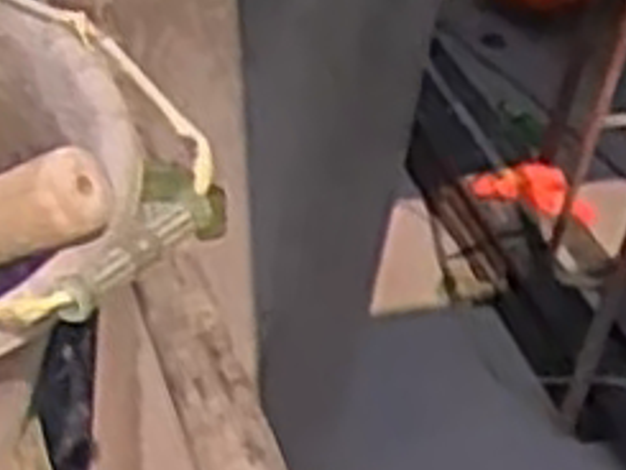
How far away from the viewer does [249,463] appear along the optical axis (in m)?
0.772

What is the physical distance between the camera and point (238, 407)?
79.7 centimetres

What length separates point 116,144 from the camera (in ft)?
2.144

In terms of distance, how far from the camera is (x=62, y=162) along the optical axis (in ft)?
1.856

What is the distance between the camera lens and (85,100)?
2.173 ft

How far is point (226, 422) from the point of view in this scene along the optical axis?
792mm

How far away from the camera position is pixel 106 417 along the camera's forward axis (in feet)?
6.727
